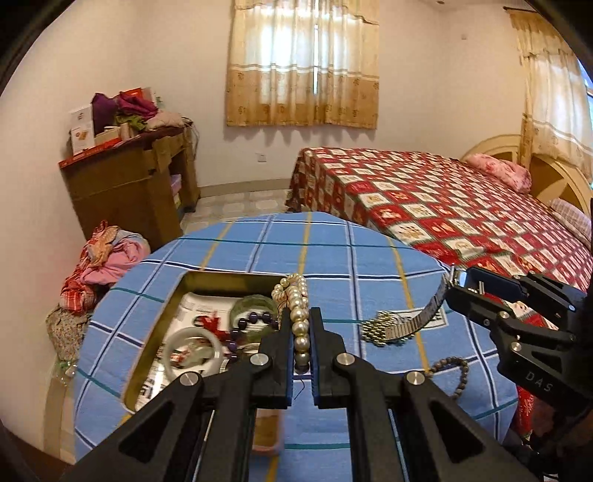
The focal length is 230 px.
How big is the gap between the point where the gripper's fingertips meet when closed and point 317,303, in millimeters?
170

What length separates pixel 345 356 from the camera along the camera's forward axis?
7.8 cm

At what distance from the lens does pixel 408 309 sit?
0.28 m

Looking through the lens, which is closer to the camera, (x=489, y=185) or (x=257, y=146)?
(x=489, y=185)

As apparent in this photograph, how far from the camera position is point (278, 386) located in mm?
68

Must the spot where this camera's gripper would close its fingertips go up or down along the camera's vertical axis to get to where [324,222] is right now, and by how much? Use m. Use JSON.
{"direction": "up", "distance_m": 0.102}

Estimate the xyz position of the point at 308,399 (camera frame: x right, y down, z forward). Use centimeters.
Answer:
(0.9, 14.1, 19.2)

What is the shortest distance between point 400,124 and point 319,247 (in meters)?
2.42

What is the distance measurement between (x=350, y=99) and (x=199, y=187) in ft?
5.66

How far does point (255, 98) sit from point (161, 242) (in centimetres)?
147.0

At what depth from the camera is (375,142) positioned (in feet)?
7.05

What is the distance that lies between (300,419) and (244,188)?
225.8cm

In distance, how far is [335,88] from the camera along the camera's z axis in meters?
1.68

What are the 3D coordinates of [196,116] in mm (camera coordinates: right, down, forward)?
(-937, -1265, 1642)

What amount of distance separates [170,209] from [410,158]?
5.057 ft

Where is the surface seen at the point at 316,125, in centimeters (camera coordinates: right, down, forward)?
(16.7, -126.9, 196.0)

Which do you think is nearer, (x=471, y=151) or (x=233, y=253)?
(x=233, y=253)

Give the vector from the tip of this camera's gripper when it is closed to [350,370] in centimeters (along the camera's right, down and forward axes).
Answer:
(1.8, 0.5, -5.9)

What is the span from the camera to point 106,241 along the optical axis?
0.82 metres

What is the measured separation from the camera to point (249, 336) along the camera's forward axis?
23.6 centimetres

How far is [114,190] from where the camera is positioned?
845 millimetres

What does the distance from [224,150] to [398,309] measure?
84.10 inches

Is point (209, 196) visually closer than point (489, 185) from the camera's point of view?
No

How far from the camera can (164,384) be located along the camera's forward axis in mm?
182

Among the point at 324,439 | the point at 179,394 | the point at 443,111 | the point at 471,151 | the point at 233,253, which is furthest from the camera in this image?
the point at 443,111

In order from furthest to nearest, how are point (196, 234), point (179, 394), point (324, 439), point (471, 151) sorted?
point (471, 151) > point (196, 234) > point (324, 439) > point (179, 394)

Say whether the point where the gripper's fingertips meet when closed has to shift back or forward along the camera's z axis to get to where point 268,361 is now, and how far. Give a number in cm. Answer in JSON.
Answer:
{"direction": "back", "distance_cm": 5.4}
